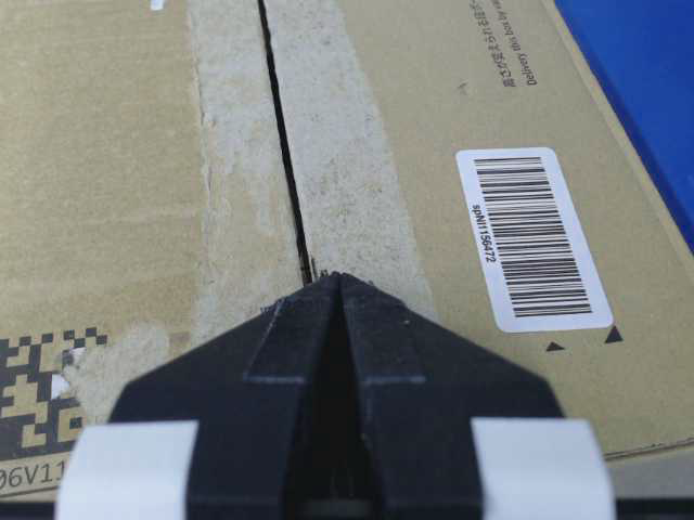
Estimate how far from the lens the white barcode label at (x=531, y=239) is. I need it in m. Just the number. 0.17
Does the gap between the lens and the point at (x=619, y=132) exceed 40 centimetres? no
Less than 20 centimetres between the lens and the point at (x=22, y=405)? yes
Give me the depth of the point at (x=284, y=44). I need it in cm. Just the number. 21
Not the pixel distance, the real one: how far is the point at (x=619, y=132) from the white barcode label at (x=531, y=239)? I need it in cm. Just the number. 5
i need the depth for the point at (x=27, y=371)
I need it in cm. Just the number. 15
